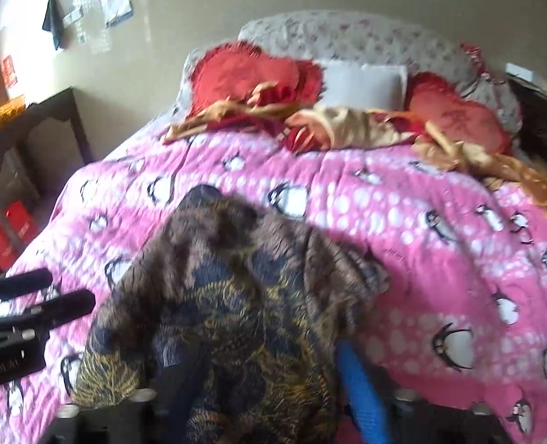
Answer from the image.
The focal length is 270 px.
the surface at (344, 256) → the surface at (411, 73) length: 85.2 centimetres
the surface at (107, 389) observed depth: 14.8 centimetres
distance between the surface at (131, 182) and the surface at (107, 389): 33.1 centimetres
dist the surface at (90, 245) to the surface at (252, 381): 30.0 centimetres
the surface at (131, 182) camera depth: 39.7 centimetres
